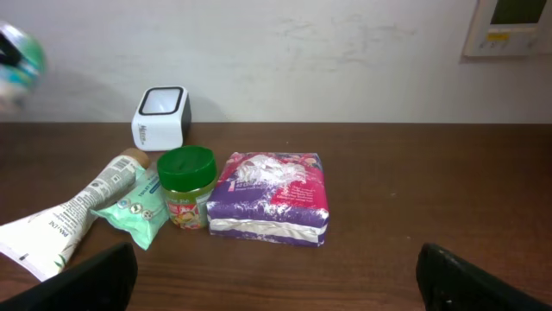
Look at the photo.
<question>Estimate the tube's position minus the fingertip point, component-wise along the camera axes x forward, y right, z up, in centimetres.</question>
<answer>(18.3, -23.3, -4.9)</answer>
<question>Suppose the fingertips of the gripper sit at the origin. Along the camera axes, x forward, y right, z up, where is the green lid, in centimetres?</question>
<answer>(21.5, -9.6, 2.1)</answer>
